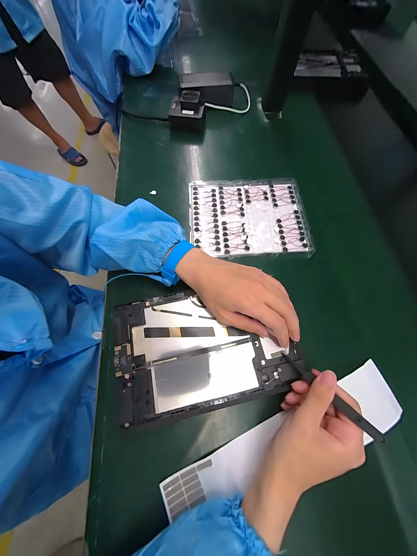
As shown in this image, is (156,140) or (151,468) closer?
(151,468)

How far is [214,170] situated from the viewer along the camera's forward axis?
0.415 meters

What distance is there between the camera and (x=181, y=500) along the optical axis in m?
0.218

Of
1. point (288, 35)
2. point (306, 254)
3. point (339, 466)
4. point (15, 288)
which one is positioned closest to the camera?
point (339, 466)

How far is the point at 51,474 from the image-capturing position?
303 millimetres

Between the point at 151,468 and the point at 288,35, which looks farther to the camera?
the point at 288,35

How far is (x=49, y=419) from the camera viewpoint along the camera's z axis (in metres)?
0.219

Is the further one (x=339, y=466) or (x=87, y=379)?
(x=87, y=379)

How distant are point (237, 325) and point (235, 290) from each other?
0.166ft

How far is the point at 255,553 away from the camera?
0.162 m

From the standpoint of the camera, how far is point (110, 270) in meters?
0.314

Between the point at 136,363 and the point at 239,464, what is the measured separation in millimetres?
176

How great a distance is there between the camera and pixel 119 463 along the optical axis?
0.228 m

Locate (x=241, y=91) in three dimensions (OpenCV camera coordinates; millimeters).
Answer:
(82, -464, 471)

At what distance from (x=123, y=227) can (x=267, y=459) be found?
0.323 metres

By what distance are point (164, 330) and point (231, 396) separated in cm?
11.8

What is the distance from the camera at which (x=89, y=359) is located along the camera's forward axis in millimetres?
319

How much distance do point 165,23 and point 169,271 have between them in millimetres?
662

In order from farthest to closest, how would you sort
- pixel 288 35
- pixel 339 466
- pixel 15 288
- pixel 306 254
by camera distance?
1. pixel 288 35
2. pixel 306 254
3. pixel 15 288
4. pixel 339 466

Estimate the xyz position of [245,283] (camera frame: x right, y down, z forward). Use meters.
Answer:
(0.045, 0.007, 0.231)

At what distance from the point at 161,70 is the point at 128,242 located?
632mm

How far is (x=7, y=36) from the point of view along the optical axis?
911 mm

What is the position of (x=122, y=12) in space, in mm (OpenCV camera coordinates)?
(-210, -647, 463)
